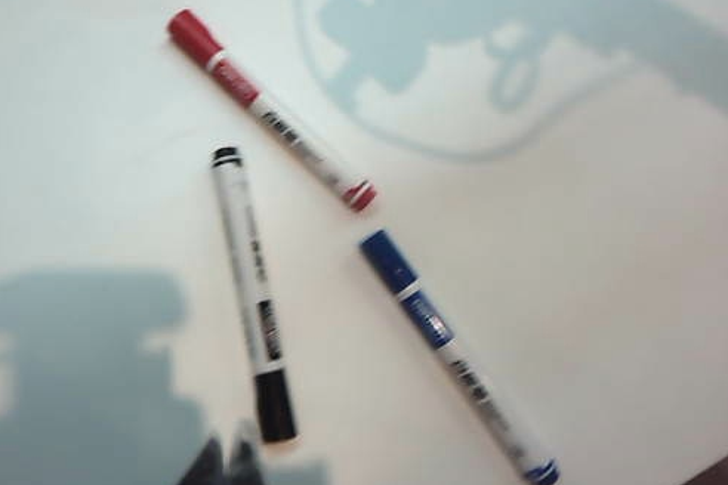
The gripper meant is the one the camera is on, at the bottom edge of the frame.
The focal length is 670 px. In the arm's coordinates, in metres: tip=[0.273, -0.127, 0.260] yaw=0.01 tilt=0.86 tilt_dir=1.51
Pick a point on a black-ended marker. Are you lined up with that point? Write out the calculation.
Black-ended marker: at (274, 411)
Where the gripper would land if lowered vertically: (223, 449)
Gap right in the picture ~ 0.022 m
Gap up in the picture ~ 0.017 m
Picture right, in the arm's axes = (cos(yaw), sin(yaw)) = (cos(0.01), sin(0.01)) = (1.000, 0.010)
Picture up, in the arm's axes = (-sin(yaw), cos(yaw)) = (-0.010, 1.000)
Move = gap right * picture right + gap up * picture up = 0.022 * (1.000, 0.010) + 0.017 * (-0.010, 1.000) = (0.022, 0.017) m
Goal = tip + move = (0.273, -0.127) + (0.022, 0.017) = (0.295, -0.110) m
Length of the move = sqrt(0.022**2 + 0.017**2) = 0.028 m
Lined up (within 0.02 m)? 0.028 >= 0.02, so no
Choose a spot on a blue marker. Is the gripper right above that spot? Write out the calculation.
Blue marker: at (534, 463)
Where the gripper would land if lowered vertically: (223, 449)
Gap right in the picture ~ 0.147 m
Gap up in the picture ~ -0.002 m
Picture right, in the arm's axes = (cos(yaw), sin(yaw)) = (cos(0.01), sin(0.01)) = (1.000, 0.010)
Picture up, in the arm's axes = (-sin(yaw), cos(yaw)) = (-0.010, 1.000)
Move = gap right * picture right + gap up * picture up = 0.147 * (1.000, 0.010) + (-0.002) * (-0.010, 1.000) = (0.147, -0.001) m
Goal = tip + move = (0.273, -0.127) + (0.147, -0.001) = (0.420, -0.128) m
Length of the move = sqrt(0.147**2 + (-0.001)**2) = 0.147 m
Lined up (within 0.02 m)? 0.147 >= 0.02, so no
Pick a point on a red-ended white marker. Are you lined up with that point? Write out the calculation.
Red-ended white marker: at (185, 27)
Where the gripper would land if lowered vertically: (223, 449)
Gap right in the picture ~ -0.033 m
Gap up in the picture ~ 0.210 m
Picture right, in the arm's axes = (cos(yaw), sin(yaw)) = (cos(0.01), sin(0.01)) = (1.000, 0.010)
Picture up, in the arm's axes = (-sin(yaw), cos(yaw)) = (-0.010, 1.000)
Move = gap right * picture right + gap up * picture up = -0.033 * (1.000, 0.010) + 0.210 * (-0.010, 1.000) = (-0.035, 0.210) m
Goal = tip + move = (0.273, -0.127) + (-0.035, 0.210) = (0.238, 0.083) m
Length of the move = sqrt((-0.035)**2 + 0.210**2) = 0.213 m
Lined up (within 0.02 m)? 0.213 >= 0.02, so no
